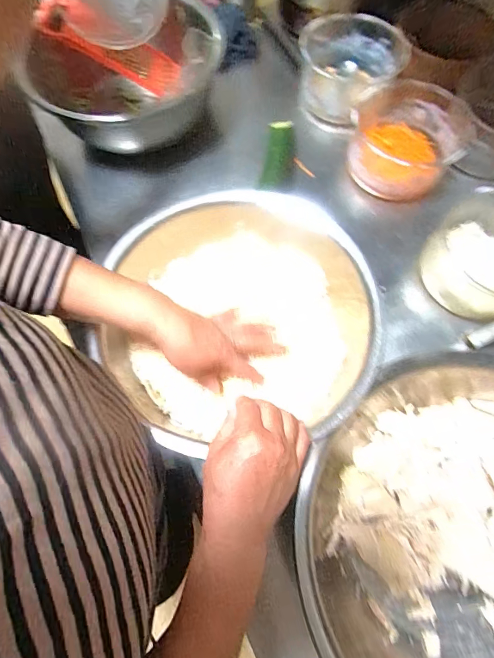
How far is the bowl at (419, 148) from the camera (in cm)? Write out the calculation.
Edge pixels: (350, 140), (473, 140)
Actual span ≈ 20.9 cm
Span in the image = 473 - 350 = 123 px
Focal length ≈ 360 px
Depth = focal length × actual span / span in the image = 360 × 20.9 / 123 = 61.2 cm
